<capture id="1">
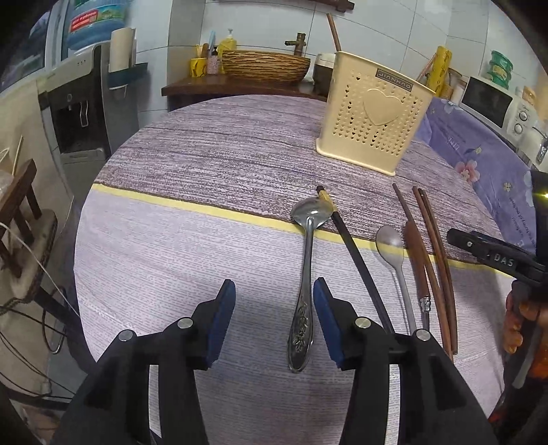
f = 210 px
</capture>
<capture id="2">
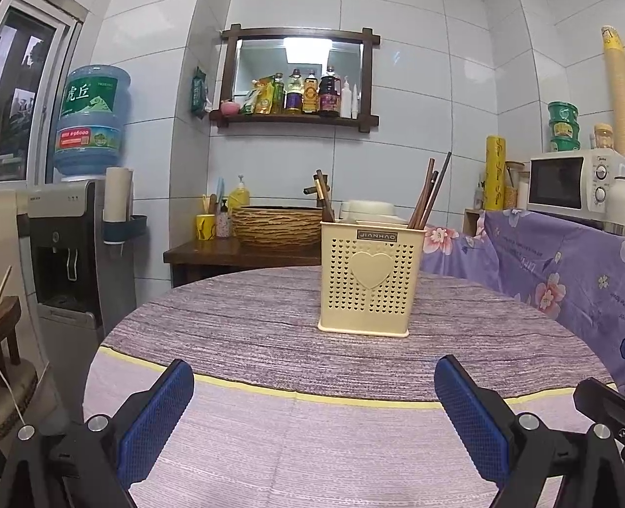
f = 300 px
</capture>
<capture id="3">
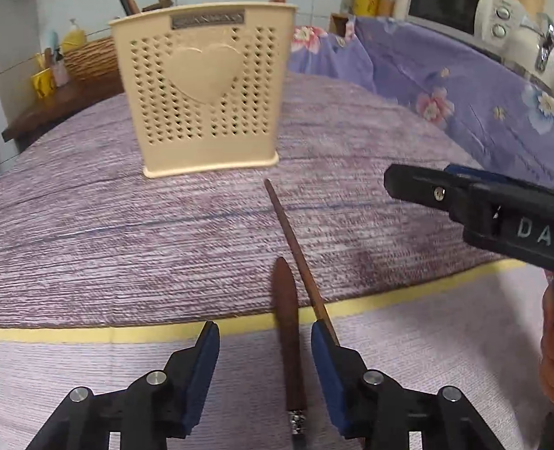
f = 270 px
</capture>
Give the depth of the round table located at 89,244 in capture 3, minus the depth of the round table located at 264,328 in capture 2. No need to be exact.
-9 inches.

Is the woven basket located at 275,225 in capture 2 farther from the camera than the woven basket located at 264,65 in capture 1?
Yes.

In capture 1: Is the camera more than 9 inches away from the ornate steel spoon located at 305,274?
No.

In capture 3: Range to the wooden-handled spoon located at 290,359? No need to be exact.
5 inches.

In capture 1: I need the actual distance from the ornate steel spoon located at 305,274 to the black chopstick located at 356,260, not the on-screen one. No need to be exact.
2 inches.

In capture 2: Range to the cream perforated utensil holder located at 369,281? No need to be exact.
16 inches.

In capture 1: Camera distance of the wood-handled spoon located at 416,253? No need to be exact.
7 inches.

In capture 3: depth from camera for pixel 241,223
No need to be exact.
8 inches.

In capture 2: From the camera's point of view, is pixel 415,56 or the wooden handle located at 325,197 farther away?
Pixel 415,56.

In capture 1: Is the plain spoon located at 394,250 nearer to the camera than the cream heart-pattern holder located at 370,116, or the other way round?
The plain spoon.

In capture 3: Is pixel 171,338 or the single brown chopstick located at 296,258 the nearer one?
Pixel 171,338.

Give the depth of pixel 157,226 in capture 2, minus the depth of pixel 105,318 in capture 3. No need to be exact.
33 inches.

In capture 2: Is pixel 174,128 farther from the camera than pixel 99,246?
Yes.

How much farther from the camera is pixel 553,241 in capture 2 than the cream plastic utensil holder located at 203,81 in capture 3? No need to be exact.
22 inches.

